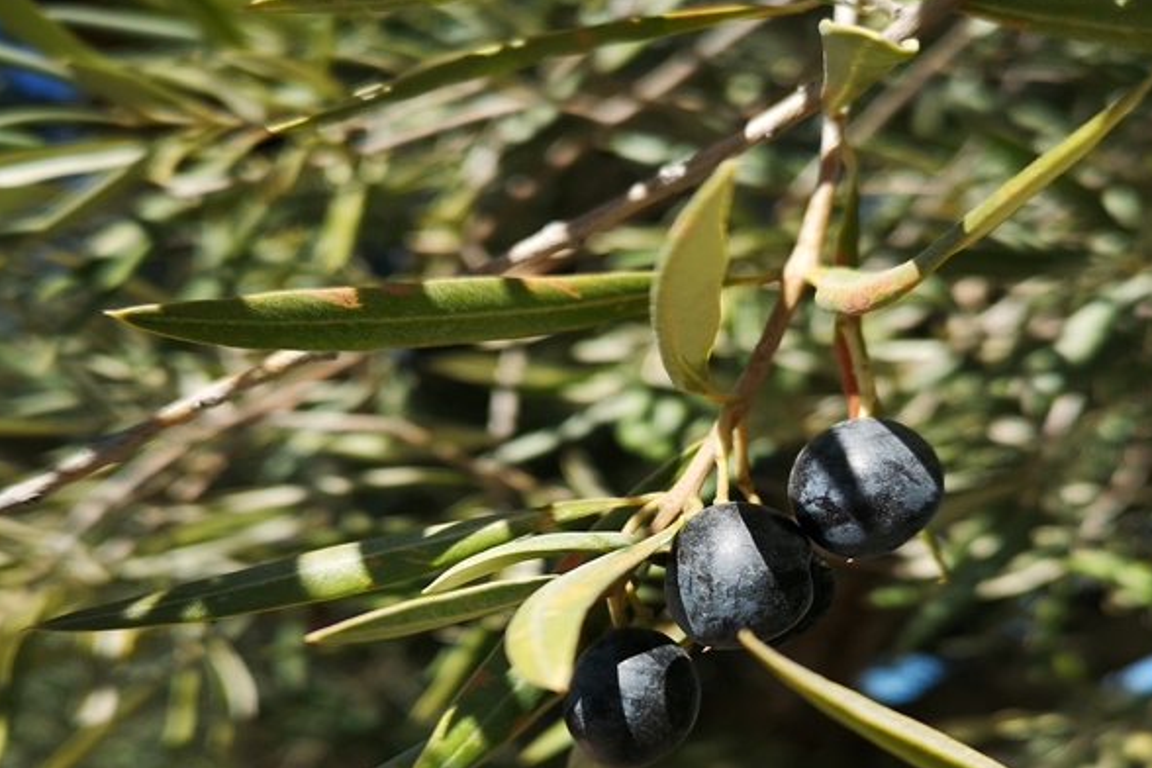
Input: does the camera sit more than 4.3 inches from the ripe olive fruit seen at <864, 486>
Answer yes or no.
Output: yes
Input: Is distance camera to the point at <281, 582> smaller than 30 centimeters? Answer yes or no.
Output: yes
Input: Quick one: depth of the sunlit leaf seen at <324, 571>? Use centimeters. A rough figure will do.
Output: 18 centimeters from the camera.
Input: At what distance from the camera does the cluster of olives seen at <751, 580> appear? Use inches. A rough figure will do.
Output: Close to 7 inches.
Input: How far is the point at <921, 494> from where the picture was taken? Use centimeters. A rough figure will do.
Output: It's about 18 centimeters away.
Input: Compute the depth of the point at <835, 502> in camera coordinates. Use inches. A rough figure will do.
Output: 7 inches.
